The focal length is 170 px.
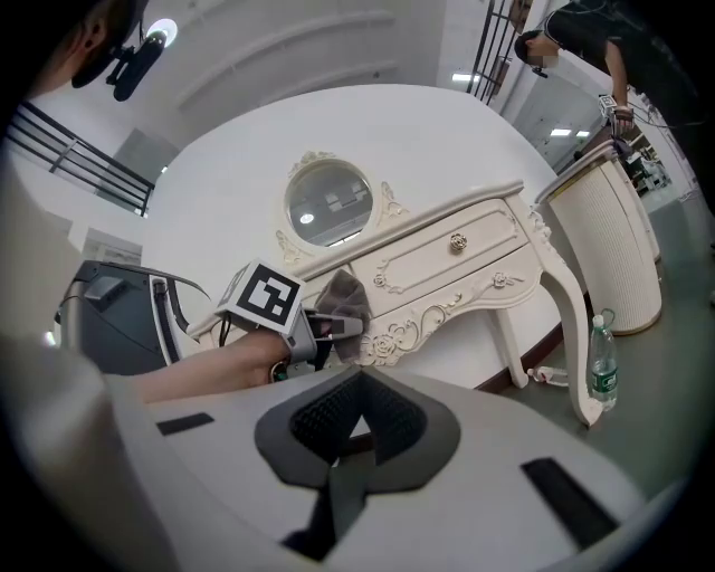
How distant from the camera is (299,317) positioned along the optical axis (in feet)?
0.567

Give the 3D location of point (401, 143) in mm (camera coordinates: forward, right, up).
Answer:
(812, 240, 827)

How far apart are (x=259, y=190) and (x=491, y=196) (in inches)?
45.05

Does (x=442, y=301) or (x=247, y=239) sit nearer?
(x=442, y=301)

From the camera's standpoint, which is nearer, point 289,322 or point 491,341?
point 289,322

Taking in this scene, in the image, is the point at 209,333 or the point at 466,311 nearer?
the point at 466,311

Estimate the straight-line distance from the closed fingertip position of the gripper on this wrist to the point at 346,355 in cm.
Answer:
15.1

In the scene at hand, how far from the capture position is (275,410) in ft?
0.185

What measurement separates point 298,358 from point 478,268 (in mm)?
326

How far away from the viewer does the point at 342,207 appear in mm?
821

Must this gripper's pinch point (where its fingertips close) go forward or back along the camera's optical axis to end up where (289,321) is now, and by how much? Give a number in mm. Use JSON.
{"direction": "forward", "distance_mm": 54}

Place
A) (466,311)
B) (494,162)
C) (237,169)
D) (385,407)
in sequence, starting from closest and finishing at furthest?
1. (385,407)
2. (466,311)
3. (494,162)
4. (237,169)

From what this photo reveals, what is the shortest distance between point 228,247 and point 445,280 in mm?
1109

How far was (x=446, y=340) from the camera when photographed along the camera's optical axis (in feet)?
2.193

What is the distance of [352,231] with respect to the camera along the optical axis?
30.99 inches

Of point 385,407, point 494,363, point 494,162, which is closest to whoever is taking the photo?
point 385,407

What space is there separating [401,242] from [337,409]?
29.6cm

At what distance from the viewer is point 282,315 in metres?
0.158

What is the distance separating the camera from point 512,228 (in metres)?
0.272

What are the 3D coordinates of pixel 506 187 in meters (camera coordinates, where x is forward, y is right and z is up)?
(0.284, 0.335, 0.223)

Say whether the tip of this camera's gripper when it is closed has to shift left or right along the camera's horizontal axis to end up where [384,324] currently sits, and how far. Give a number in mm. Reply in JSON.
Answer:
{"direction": "right", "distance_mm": 50}

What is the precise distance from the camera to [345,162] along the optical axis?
0.822 metres

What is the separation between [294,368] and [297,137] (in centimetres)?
139.0

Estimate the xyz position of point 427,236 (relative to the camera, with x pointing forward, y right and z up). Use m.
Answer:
(0.308, 0.129, 0.093)

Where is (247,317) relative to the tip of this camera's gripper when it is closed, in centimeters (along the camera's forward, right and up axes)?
(2.9, -9.6, 2.2)

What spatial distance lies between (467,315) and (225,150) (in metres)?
2.228

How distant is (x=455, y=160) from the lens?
0.757 m
